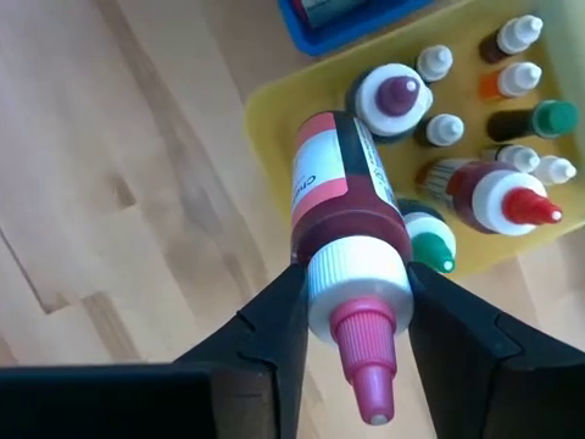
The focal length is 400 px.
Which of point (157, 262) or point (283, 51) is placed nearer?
point (283, 51)

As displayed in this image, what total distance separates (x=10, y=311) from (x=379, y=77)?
0.278 meters

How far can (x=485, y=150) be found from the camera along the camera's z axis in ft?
0.801

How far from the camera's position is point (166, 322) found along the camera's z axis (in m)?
0.275

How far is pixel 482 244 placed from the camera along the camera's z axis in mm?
213

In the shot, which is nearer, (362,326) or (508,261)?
(362,326)

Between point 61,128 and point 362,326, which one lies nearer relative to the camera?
point 362,326

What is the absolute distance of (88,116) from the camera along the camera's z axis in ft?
0.840

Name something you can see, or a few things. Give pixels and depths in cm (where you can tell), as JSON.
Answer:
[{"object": "yellow bin", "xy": [305, 104]}, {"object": "dark red squeeze bottle", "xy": [335, 201], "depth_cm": 10.7}]

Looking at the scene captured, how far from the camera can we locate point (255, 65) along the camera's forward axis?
249 millimetres

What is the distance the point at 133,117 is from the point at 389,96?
17.5cm

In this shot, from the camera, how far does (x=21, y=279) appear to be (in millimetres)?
273

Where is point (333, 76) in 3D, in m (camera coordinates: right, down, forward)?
(0.022, -0.075, 0.206)

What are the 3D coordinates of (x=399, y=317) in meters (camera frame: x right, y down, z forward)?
(0.025, 0.023, 0.091)

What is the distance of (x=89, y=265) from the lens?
0.270 metres

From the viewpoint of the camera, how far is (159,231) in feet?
0.872

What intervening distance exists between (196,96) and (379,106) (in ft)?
0.463

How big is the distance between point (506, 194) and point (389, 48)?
0.096m
